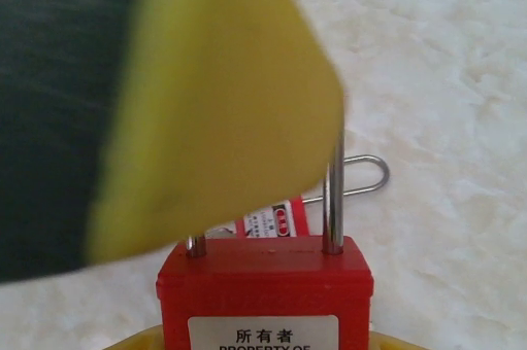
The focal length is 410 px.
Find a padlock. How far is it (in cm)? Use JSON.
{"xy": [266, 316], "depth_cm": 7.0}
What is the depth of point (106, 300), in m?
0.284
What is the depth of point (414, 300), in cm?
24.0
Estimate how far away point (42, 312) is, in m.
0.292
